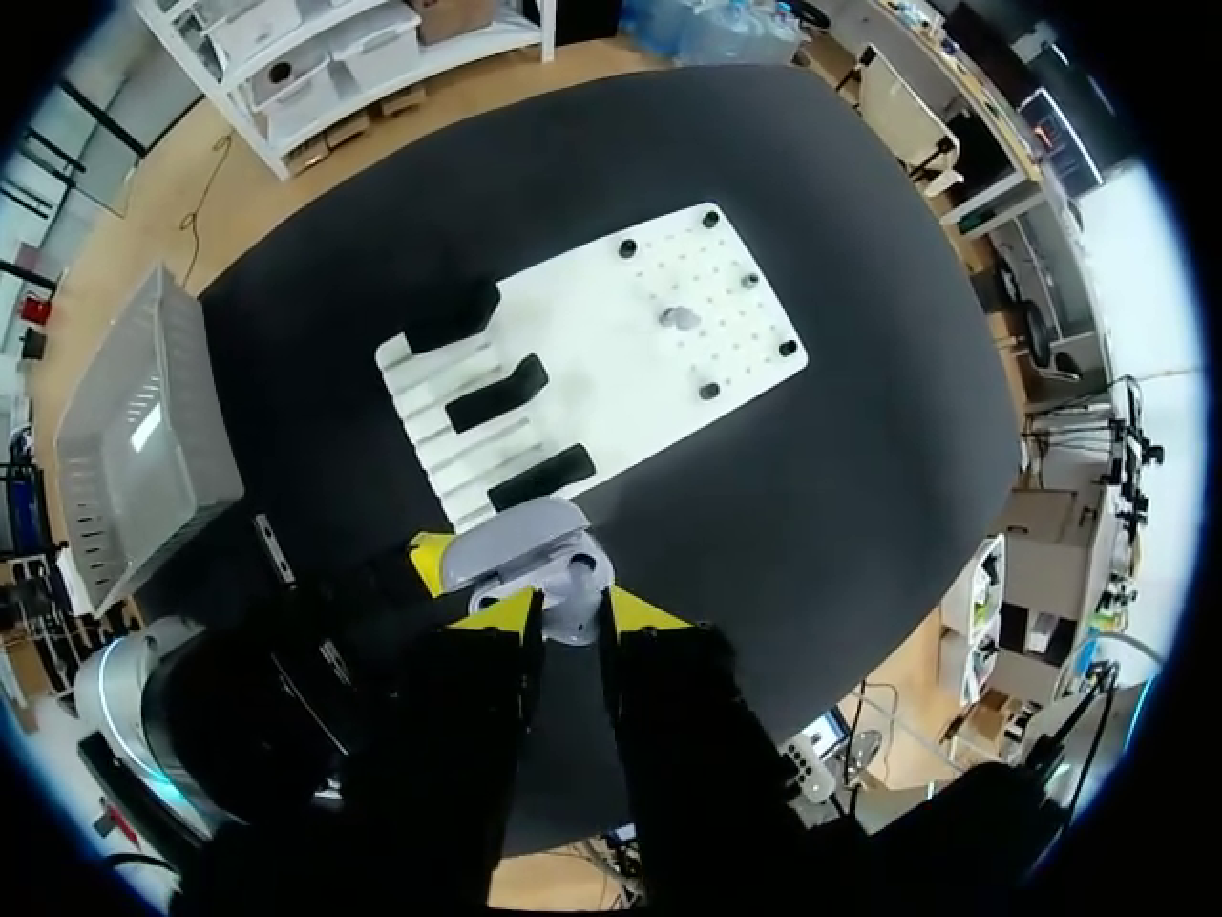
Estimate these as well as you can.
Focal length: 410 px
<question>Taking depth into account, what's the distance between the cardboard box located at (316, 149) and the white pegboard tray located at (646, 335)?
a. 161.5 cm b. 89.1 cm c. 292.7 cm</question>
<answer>a</answer>
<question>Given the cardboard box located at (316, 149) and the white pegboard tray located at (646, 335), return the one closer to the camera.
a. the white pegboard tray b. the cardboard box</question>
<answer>a</answer>
